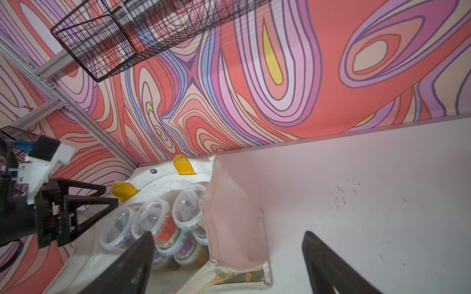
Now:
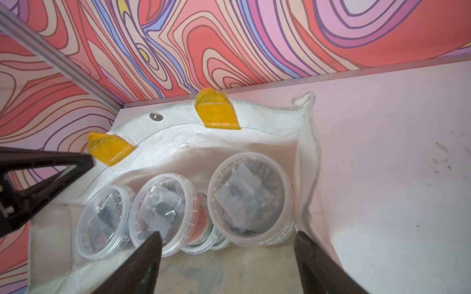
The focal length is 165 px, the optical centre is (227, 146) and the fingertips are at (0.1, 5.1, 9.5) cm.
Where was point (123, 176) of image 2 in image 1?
[130, 204]
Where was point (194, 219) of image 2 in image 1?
[166, 220]
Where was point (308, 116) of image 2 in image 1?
[212, 164]
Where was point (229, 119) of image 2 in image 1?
[189, 169]
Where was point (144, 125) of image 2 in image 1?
[146, 177]
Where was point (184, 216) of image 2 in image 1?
[159, 218]
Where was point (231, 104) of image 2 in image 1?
[188, 161]
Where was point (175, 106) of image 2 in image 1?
[163, 164]
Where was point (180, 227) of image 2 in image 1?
[156, 223]
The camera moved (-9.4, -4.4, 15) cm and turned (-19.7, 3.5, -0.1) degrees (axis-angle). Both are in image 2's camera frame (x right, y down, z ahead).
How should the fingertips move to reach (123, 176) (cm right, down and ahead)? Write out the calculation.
Match in image 1: (130, 204)
Lens distortion: small, but non-square pixels can throw off triangulation
Depth by eye ≈ 21.1 cm
Right of the camera ≈ -13.3 cm
Down from the camera ≈ 3.6 cm
From the fingertips = (right, down, depth) - fingertips = (-13.3, 3.6, 21.1) - (0.1, 5.1, 9.5) = (-13.4, -1.5, 11.6) cm
Between the fingers? no
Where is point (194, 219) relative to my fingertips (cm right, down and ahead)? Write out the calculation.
Match in image 1: (166, 220)
Lens distortion: small, but non-square pixels can throw off triangulation
Depth by eye ≈ 15.0 cm
Right of the camera ≈ -3.0 cm
Down from the camera ≈ 6.2 cm
From the fingertips = (right, down, depth) - fingertips = (-3.0, 6.2, 15.0) - (0.1, 5.1, 9.5) = (-3.1, 1.1, 5.5) cm
Between the fingers? no
